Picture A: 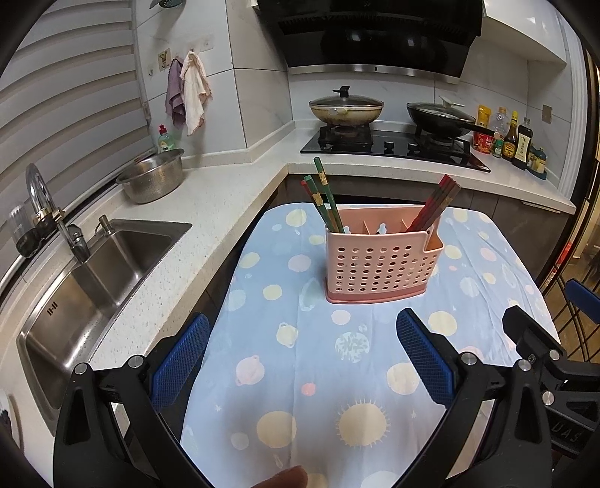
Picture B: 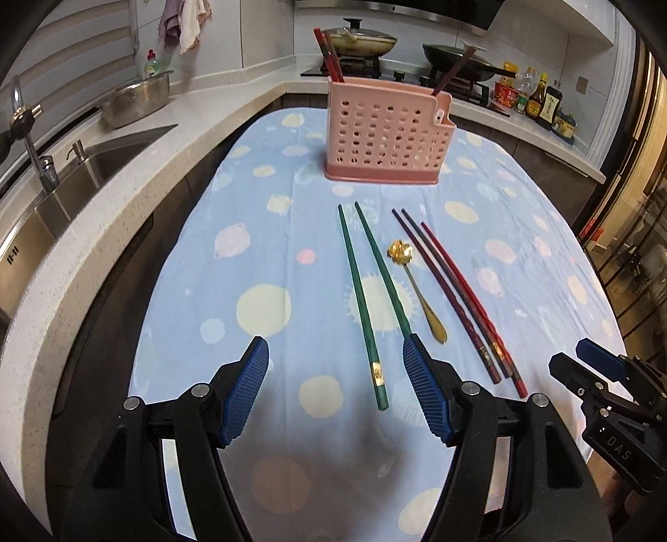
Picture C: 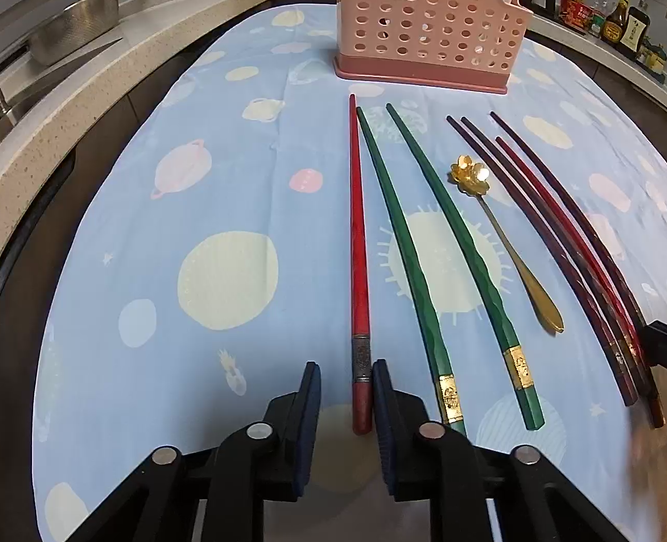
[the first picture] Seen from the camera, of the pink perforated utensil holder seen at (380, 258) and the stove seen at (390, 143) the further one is the stove.
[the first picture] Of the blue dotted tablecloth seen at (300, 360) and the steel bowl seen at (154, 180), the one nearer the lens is the blue dotted tablecloth.
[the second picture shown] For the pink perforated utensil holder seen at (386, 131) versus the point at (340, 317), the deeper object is the pink perforated utensil holder seen at (386, 131).
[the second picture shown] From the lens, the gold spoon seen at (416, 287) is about 24.9 centimeters away.
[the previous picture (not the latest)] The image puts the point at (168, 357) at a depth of 18.6 centimeters.
